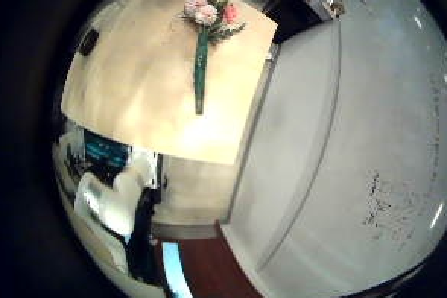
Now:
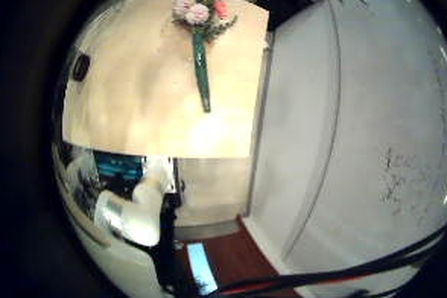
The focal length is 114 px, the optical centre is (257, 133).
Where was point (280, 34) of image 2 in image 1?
[285, 48]
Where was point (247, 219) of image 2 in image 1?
[225, 226]
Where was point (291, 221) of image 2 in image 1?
[270, 234]
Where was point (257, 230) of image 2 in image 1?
[234, 239]
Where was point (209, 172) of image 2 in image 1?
[193, 173]
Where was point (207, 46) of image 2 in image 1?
[210, 48]
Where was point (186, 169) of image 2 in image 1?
[171, 166]
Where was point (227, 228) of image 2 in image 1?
[204, 233]
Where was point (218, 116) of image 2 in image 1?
[208, 119]
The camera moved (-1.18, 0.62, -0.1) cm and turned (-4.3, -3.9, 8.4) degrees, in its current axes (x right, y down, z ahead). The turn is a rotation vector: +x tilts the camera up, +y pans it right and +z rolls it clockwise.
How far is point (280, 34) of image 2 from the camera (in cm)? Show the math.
Same point in image 1: (285, 48)
Lens distortion: too large to triangulate
Estimated depth ≈ 104.3 cm
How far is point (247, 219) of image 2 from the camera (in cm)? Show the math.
Same point in image 1: (225, 226)
Lens distortion: too large to triangulate
Estimated depth ≈ 129.9 cm
